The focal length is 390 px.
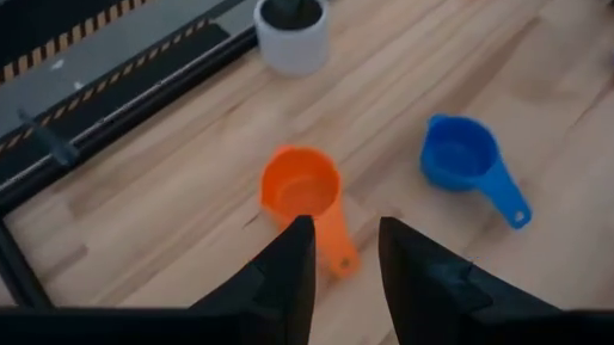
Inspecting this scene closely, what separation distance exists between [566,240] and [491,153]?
125 millimetres

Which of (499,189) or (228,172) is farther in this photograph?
(228,172)

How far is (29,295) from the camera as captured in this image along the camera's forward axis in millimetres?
393

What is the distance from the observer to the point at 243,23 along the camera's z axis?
5.823ft

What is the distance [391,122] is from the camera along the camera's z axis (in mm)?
492

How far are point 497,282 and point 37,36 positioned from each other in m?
2.214

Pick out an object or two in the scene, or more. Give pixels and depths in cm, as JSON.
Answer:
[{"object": "orange cup", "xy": [305, 191], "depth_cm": 42.9}]

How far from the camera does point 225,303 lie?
0.059m

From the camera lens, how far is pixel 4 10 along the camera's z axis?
6.088ft

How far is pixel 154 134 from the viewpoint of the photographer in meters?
0.498

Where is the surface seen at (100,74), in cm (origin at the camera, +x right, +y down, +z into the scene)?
(-88.5, -42.1, 166.9)

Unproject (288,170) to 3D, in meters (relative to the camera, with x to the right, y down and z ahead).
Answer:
(-0.020, -0.003, 0.425)

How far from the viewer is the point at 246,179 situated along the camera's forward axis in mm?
462

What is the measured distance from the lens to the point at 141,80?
64.12 inches

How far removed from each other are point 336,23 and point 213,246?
1.224ft

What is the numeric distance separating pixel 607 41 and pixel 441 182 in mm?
365

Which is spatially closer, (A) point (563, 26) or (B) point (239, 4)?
(A) point (563, 26)

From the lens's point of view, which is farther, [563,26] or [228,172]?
[563,26]
